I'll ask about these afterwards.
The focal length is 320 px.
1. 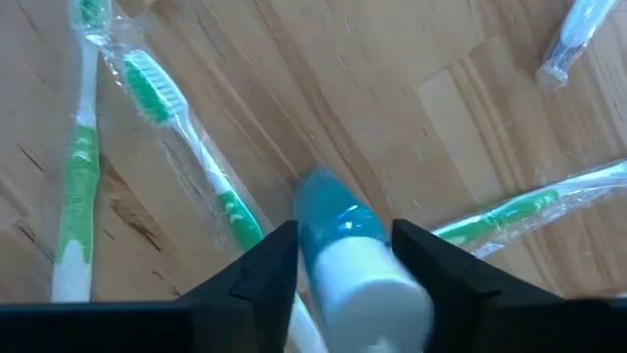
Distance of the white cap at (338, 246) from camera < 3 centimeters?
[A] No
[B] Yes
A
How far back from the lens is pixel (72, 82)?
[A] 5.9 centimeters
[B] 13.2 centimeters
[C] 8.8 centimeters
B
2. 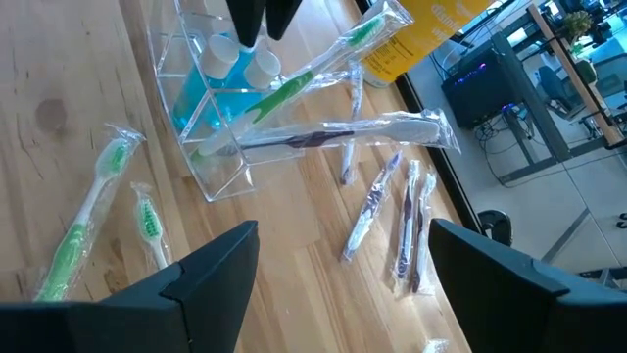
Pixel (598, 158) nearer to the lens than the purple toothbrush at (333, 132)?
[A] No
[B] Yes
A
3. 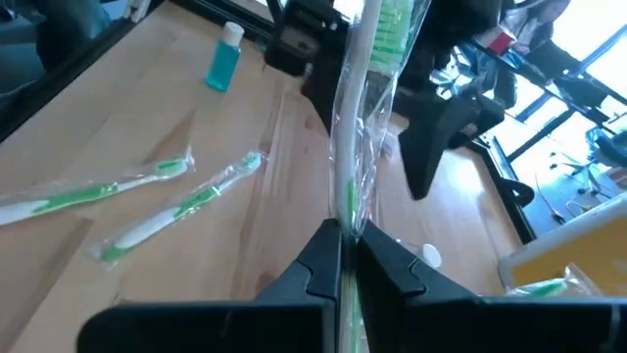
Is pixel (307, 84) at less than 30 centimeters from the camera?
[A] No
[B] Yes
B
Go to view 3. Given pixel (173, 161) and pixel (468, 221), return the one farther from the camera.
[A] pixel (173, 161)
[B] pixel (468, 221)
B
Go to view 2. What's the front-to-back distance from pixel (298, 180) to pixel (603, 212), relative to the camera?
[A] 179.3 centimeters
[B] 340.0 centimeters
B
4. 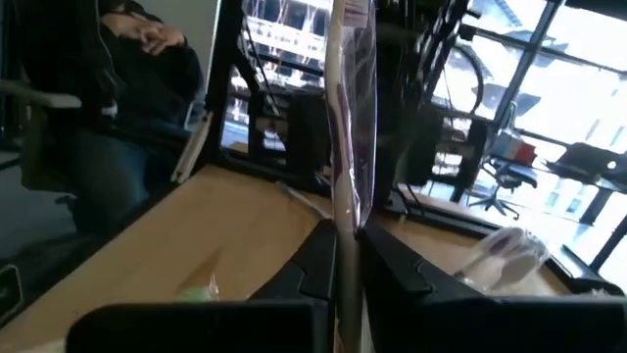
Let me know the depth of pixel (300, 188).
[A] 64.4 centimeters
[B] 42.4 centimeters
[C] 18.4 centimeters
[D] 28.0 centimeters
A
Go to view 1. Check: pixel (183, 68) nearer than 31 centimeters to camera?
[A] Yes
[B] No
A
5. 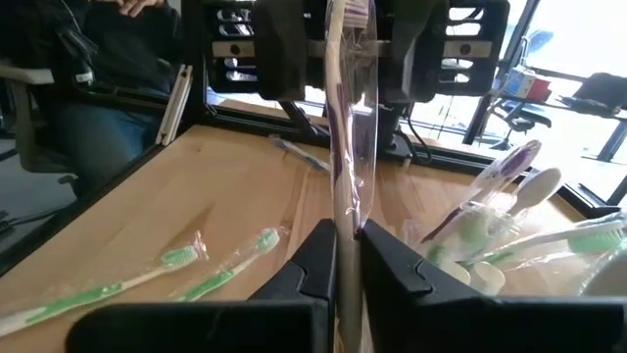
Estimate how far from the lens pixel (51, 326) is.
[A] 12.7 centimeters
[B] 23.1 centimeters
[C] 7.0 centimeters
B
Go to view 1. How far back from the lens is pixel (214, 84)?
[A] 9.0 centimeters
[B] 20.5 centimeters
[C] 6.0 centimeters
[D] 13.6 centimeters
D
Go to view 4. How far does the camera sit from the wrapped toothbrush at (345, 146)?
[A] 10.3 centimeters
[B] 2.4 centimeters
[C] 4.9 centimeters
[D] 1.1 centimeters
A
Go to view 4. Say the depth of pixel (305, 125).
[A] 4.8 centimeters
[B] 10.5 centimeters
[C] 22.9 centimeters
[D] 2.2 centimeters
C
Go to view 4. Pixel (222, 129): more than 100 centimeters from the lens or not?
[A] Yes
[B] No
B
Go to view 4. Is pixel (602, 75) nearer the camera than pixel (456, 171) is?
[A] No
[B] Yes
A
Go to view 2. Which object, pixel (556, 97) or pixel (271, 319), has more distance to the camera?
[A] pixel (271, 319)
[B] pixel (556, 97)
B
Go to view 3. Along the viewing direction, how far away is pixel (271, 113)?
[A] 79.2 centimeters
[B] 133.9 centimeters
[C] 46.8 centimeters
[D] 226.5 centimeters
C
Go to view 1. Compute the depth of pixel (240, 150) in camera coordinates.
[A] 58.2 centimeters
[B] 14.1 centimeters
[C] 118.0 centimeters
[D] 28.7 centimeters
B
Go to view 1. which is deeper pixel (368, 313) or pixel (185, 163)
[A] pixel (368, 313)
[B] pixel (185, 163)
B
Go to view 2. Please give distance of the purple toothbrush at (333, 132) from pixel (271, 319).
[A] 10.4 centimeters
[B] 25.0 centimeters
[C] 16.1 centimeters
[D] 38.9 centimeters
C
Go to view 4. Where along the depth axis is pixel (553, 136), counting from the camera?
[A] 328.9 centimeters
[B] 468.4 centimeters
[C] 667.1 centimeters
A
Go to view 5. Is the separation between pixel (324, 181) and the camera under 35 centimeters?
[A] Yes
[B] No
B
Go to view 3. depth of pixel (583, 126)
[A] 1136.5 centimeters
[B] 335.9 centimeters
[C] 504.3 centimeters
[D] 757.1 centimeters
B
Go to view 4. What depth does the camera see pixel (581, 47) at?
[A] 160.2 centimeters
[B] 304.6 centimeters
B
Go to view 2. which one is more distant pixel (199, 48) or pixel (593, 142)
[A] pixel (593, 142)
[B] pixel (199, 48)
A
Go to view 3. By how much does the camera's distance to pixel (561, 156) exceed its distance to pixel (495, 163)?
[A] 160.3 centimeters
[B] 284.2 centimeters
B
